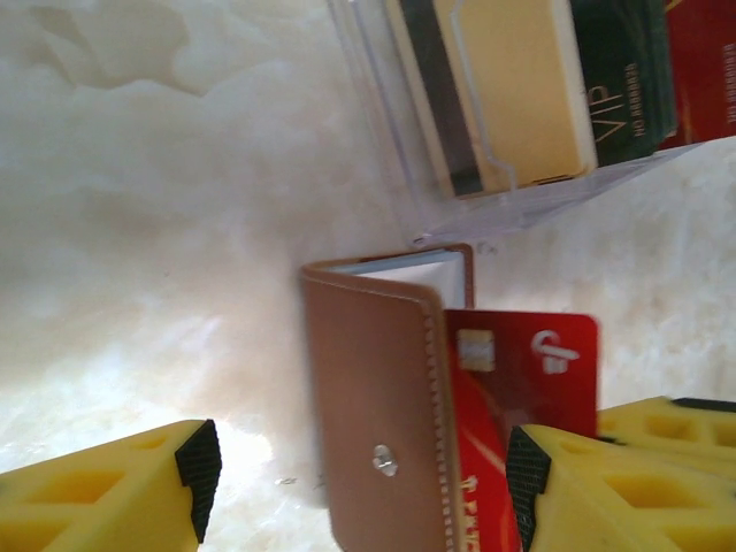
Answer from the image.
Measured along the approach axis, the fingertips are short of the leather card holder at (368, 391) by 39 mm.
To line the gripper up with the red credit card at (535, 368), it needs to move 40 mm to the right.
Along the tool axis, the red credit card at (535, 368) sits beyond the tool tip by 17 mm.
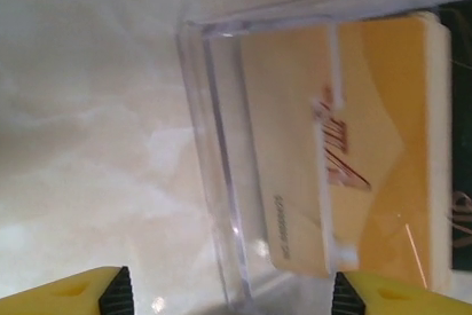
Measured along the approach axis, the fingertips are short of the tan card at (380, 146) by 44 mm.
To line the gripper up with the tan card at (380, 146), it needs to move 42 mm to the right.
